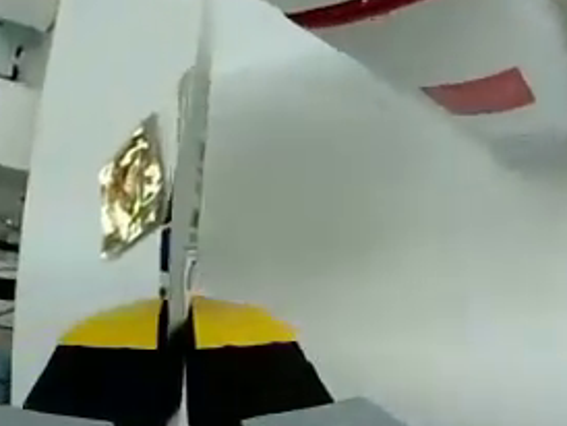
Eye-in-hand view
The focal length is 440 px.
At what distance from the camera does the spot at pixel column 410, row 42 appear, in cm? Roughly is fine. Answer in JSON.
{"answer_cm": 4}
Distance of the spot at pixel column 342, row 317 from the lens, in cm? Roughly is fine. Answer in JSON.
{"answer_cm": 13}
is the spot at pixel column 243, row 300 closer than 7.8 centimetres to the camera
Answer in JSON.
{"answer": false}
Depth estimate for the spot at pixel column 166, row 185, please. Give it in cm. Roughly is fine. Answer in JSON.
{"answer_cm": 21}
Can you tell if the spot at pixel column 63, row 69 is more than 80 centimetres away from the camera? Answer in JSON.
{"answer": false}
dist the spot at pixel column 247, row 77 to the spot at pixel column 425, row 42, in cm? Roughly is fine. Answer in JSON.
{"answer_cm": 14}
